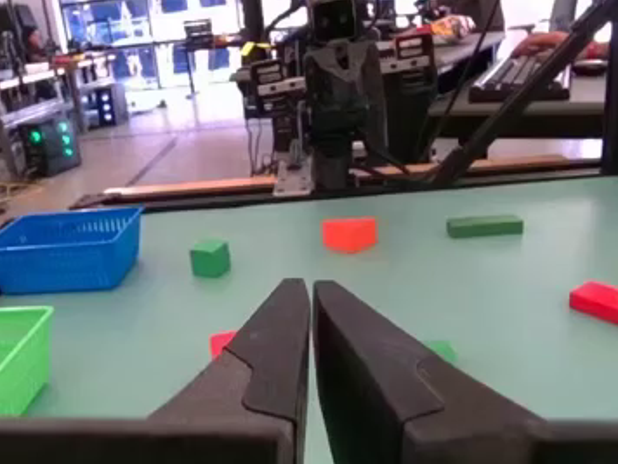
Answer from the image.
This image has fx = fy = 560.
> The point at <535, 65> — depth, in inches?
46.9 inches.
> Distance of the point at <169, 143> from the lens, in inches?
185.5 inches.
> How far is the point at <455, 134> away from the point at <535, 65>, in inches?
12.2 inches.
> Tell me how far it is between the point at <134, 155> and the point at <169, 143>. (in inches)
13.4 inches.
